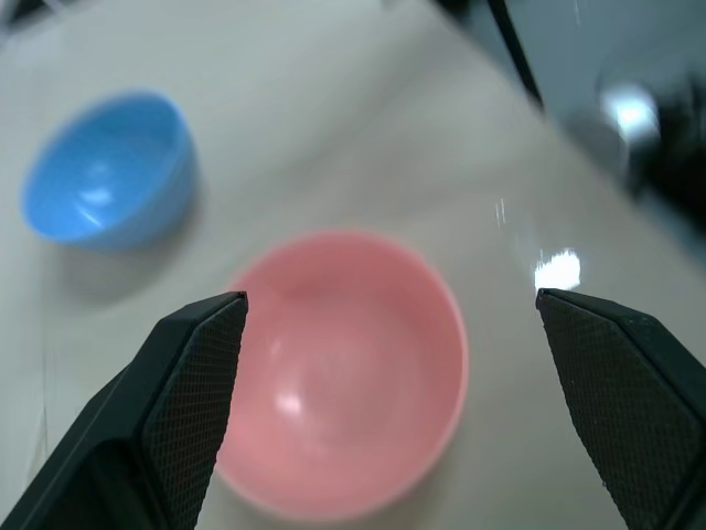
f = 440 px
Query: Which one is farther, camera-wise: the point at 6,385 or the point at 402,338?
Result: the point at 6,385
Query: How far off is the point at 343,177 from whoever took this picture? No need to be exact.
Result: Around 313 millimeters.
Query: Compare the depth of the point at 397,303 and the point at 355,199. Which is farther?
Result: The farther one is the point at 355,199.
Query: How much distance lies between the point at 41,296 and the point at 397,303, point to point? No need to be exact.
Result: It comes to 290 millimeters.
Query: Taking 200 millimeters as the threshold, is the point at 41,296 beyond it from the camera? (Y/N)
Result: Y
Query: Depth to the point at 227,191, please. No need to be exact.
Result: Depth: 336 millimeters.
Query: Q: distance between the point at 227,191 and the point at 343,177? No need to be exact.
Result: About 93 millimeters.
